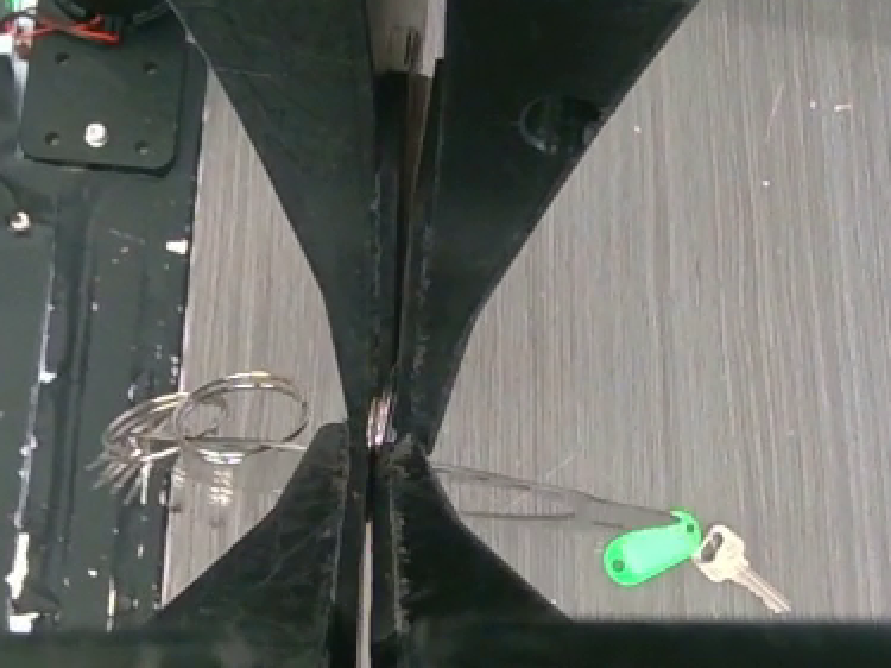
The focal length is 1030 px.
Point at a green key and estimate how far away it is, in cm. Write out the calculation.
Position in the image: (659, 547)
Edges: (606, 571), (698, 525)
Apparent size = sqrt((698 - 606)^2 + (571 - 525)^2) = 103 px
Physical size ≈ 4.9 cm
Distance from the camera = focal length * physical size / apparent size = 1030 * 4.9 / 103 = 49.0 cm
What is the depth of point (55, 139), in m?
0.466
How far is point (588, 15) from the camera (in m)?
0.087
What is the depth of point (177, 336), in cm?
46.1
